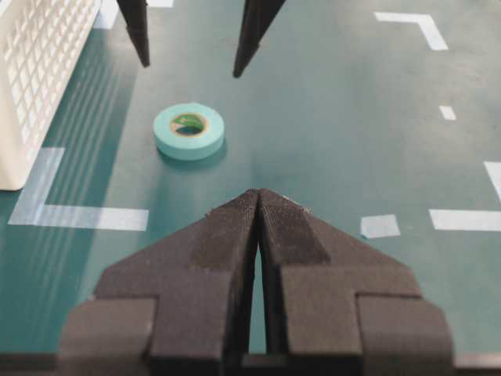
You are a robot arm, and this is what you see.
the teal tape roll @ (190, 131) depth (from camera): 39 cm
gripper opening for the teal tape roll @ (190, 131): 5 cm
